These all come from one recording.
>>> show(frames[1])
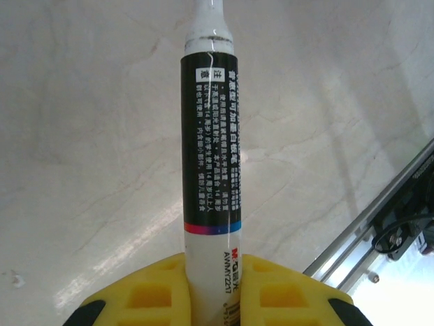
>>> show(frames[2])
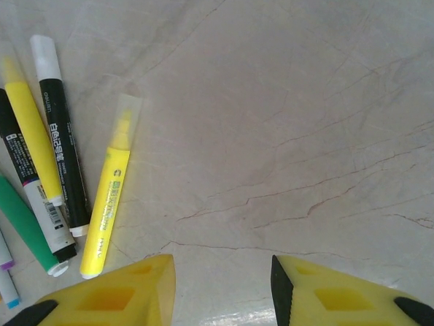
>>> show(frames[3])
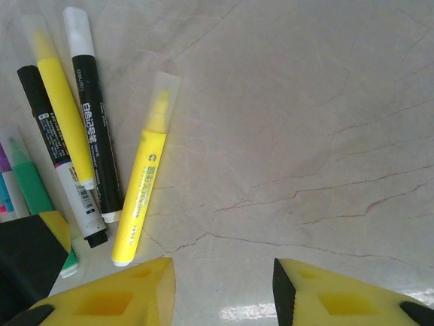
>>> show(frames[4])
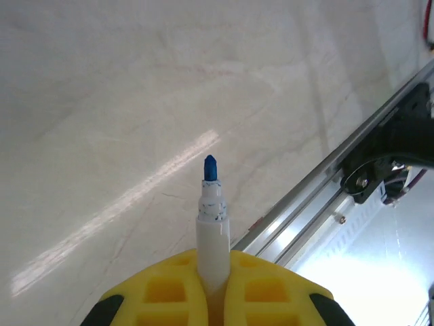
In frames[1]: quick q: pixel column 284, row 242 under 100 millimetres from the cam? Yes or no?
no
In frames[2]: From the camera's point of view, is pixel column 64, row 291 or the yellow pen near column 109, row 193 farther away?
the yellow pen near column 109, row 193
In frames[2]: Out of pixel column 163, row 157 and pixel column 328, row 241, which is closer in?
pixel column 328, row 241
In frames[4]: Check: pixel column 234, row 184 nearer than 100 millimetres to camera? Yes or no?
no
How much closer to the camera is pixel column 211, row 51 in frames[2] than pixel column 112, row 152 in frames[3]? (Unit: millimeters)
35 millimetres
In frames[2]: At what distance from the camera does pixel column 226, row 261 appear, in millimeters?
177 millimetres
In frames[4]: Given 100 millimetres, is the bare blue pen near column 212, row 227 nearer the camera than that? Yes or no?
yes
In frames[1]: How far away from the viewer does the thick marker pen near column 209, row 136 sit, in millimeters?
64 millimetres
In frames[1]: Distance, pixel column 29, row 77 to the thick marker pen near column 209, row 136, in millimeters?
133 millimetres
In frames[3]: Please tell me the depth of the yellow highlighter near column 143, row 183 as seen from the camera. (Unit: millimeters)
186 millimetres
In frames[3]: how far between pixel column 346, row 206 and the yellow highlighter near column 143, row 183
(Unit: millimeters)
118 millimetres
